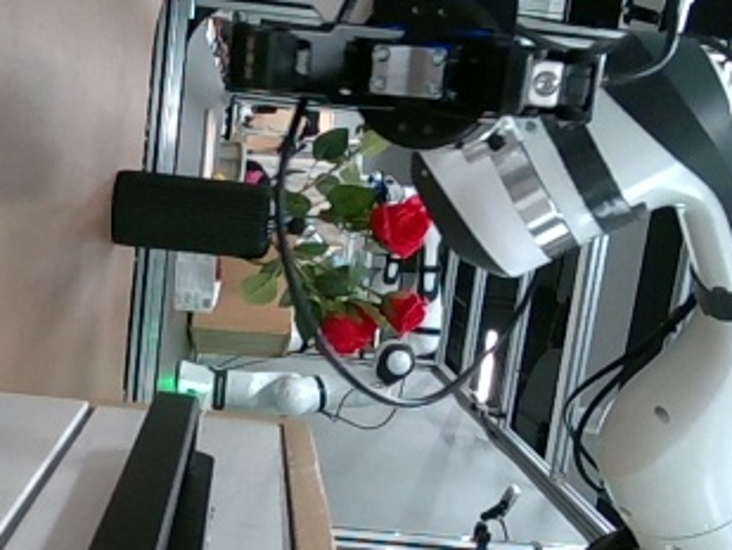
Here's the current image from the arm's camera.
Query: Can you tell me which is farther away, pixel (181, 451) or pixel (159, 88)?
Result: pixel (159, 88)
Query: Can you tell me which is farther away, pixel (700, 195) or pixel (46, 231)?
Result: pixel (46, 231)
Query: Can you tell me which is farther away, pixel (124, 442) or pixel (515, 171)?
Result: pixel (515, 171)
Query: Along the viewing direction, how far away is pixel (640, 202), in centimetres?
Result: 55.6 cm
